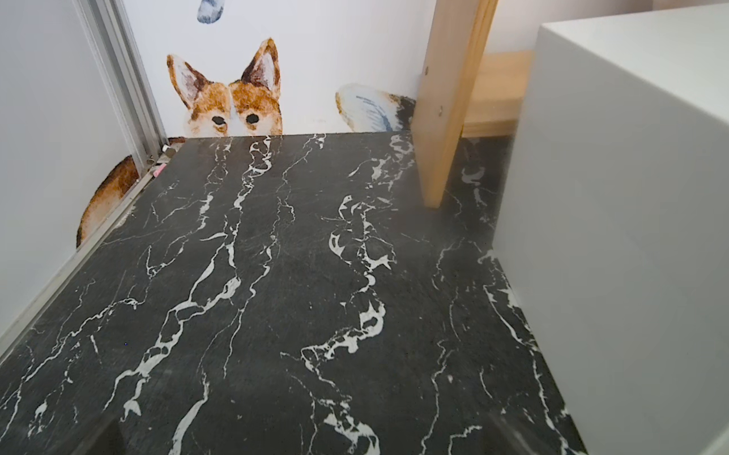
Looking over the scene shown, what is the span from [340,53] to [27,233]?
362mm

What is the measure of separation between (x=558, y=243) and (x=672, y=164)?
0.079 metres

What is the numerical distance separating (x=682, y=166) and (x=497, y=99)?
7.91 inches

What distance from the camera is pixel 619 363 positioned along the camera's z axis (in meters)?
0.180

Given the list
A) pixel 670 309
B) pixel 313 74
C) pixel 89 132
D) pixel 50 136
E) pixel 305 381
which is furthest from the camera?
pixel 313 74

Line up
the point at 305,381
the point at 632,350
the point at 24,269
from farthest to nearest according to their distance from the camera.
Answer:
1. the point at 24,269
2. the point at 305,381
3. the point at 632,350

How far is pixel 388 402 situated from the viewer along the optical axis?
0.212m

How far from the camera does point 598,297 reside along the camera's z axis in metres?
0.190

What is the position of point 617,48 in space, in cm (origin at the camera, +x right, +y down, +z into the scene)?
(10.5, -7.1, 18.0)

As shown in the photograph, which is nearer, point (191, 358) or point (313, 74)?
point (191, 358)

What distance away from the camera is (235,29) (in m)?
0.418

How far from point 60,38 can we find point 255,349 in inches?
13.62

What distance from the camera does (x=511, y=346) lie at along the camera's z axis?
24.1 centimetres

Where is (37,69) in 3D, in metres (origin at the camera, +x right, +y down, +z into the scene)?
(-0.299, -0.136, 0.303)

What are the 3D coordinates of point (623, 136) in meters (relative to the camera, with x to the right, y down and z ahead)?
(0.097, -0.033, 0.164)

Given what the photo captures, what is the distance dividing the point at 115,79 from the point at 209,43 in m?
0.116

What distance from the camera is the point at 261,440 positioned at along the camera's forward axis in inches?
7.62

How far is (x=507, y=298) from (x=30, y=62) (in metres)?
0.433

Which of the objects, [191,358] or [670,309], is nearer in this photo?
[670,309]

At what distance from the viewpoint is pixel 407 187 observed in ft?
1.212

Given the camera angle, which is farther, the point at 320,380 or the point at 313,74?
the point at 313,74

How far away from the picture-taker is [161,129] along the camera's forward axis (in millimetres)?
479

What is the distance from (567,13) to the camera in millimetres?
414
